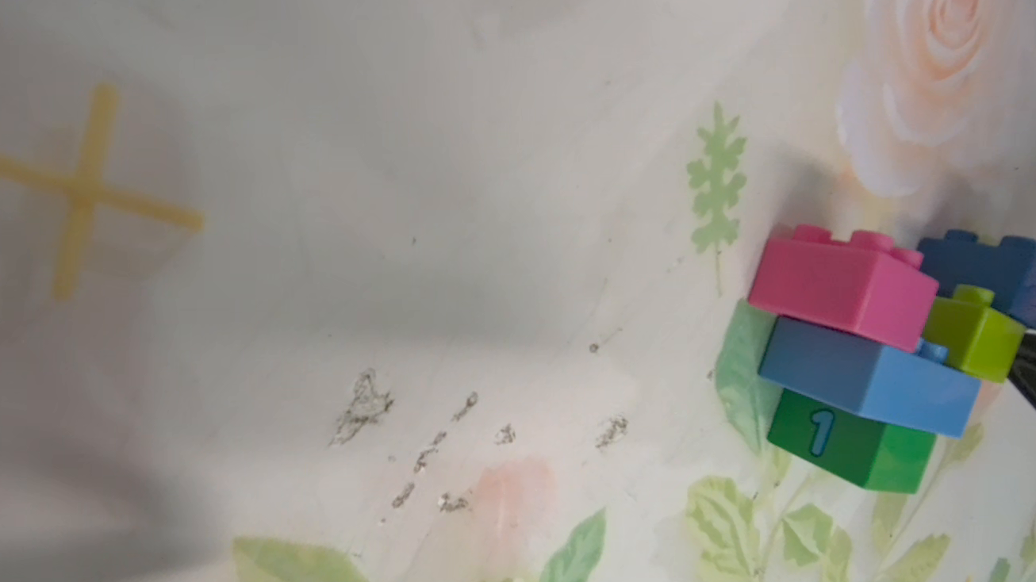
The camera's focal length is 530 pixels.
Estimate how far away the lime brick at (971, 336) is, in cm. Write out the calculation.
Real size ≈ 2.6 cm
Edges: (959, 370), (989, 291)
Size in pixels = sqrt((989 - 959)^2 + (370 - 291)^2) = 85 px
Distance from the camera = focal length * real size / size in pixels = 530 * 2.6 / 85 = 16.2 cm
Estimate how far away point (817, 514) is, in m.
0.20
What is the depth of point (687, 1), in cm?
12.7
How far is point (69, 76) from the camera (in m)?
0.08
